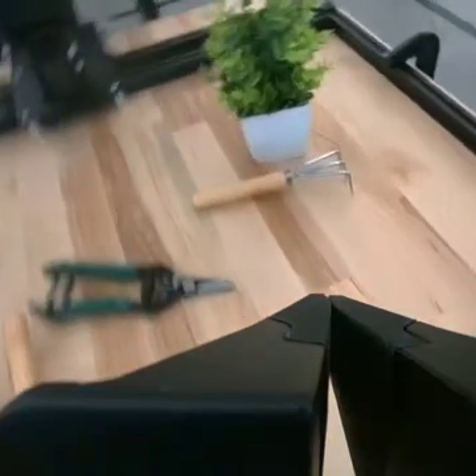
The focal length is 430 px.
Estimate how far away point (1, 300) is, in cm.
37.6
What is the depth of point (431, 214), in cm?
39.7
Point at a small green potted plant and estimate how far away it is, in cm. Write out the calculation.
Pixel: (265, 44)
Edge pixels: (218, 81), (320, 81)
Size in pixels = 320 - 218 = 102 px
Actual size ≈ 8.8 cm
Distance from the camera = focal length * actual size / size in pixels = 430 * 8.8 / 102 = 37.1 cm
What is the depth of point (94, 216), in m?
0.429
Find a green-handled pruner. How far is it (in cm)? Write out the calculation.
Pixel: (168, 286)
Edge pixels: (49, 291), (229, 291)
Size in pixels = 229 - 49 = 180 px
Actual size ≈ 15.9 cm
Distance from the camera = focal length * actual size / size in pixels = 430 * 15.9 / 180 = 38.0 cm
